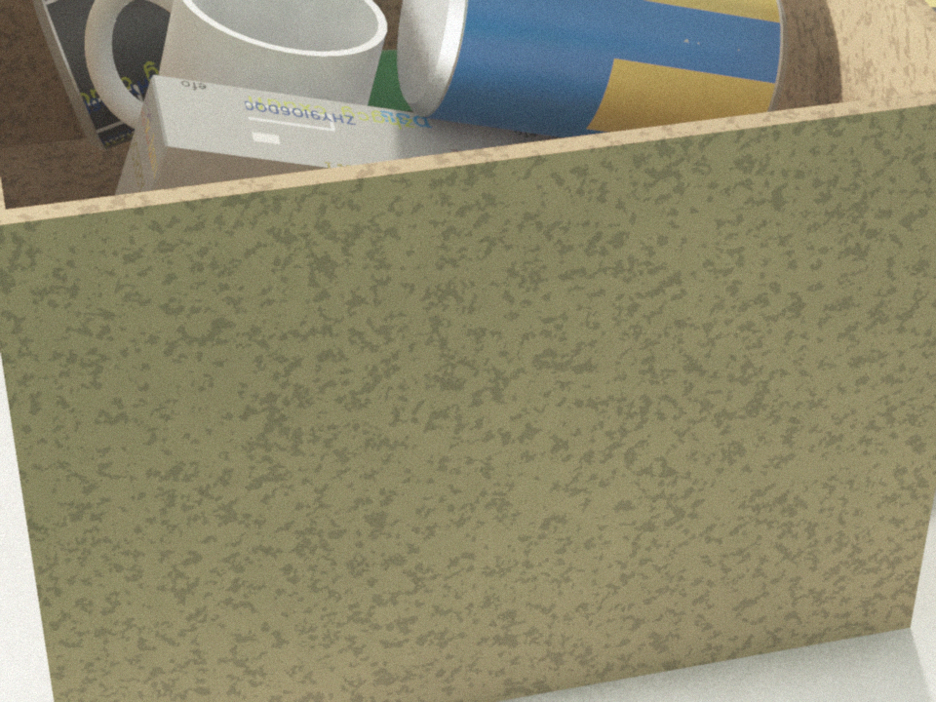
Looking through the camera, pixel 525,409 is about 68.3 centimetres away.
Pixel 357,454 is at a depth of 67.7 centimetres.
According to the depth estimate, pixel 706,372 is 69.2 centimetres from the camera.
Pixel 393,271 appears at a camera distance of 63.9 centimetres.
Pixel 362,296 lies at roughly 64.2 centimetres from the camera.
